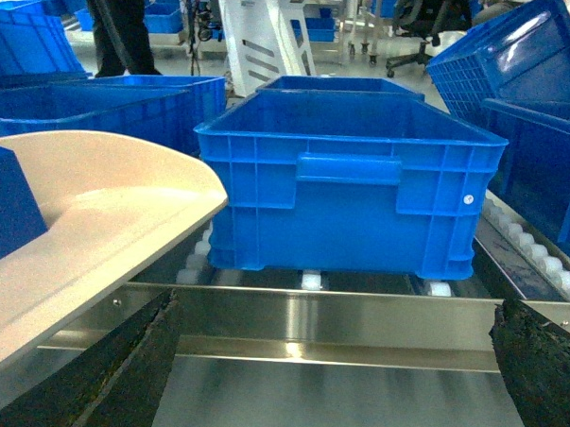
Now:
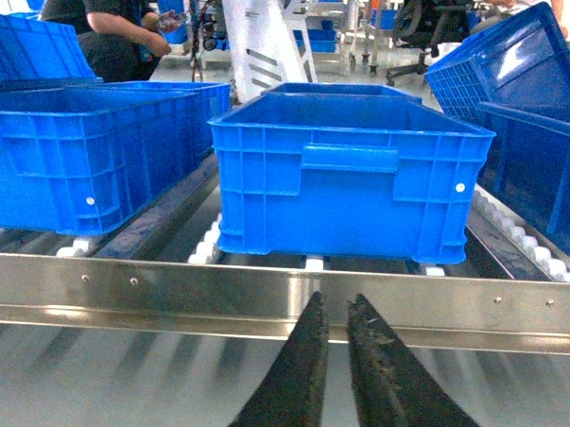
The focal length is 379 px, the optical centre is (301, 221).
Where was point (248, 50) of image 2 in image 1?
[244, 41]
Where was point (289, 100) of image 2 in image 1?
[285, 98]
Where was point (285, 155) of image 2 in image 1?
[278, 166]
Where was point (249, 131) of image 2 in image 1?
[239, 140]
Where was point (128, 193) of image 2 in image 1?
hidden
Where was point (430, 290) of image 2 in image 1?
[437, 311]
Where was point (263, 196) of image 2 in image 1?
[255, 209]
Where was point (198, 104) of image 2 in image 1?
[190, 101]
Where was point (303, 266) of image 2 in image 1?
[300, 283]
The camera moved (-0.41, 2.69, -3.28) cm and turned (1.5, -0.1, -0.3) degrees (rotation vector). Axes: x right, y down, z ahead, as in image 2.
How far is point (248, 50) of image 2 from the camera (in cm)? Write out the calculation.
Match in image 1: (244, 41)
Lens distortion: small
Corrected for the turn = (244, 41) rotated by (-1.5, 0.1, 0.3) degrees = (246, 53)
Parallax in y = 53 − 50 = 3 px, too small to triangulate
Estimated depth ≈ 186.9 cm
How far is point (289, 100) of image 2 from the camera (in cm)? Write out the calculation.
Match in image 1: (285, 98)
Lens distortion: small
Corrected for the turn = (285, 98) rotated by (-1.5, 0.1, 0.3) degrees = (286, 109)
Parallax in y = 109 − 100 = 9 px, too small to triangulate
Estimated depth ≈ 80.9 cm
